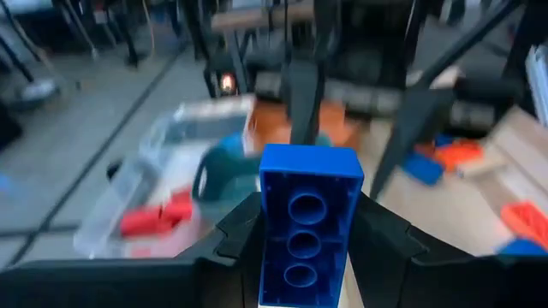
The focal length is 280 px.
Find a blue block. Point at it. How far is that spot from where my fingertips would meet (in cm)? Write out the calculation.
Where the fingertips would meet: pixel (302, 205), depth ~ 11.0 cm
Blue block: pixel (421, 167), depth ~ 44.2 cm
Forward = object depth - fingertip depth = 44.2 - 11.0 = 33.2 cm
Right of the fingertips ~ 22.2 cm
Down from the fingertips ~ -0.3 cm
Total distance = sqrt(forward**2 + right**2 + down**2) = sqrt(33.2**2 + 22.2**2 + (-0.3)**2) = 39.9 cm
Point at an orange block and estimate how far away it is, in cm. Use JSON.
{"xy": [524, 218], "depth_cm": 33.6}
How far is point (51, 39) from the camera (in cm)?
440.6
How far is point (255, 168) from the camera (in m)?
0.492
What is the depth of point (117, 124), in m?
2.747
